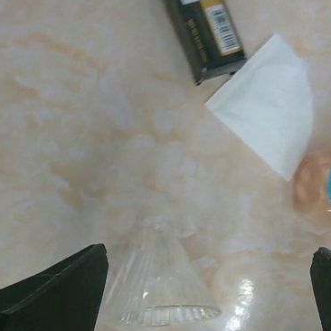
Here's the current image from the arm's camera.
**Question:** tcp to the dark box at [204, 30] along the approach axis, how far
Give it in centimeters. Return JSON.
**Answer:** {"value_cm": 24.7}

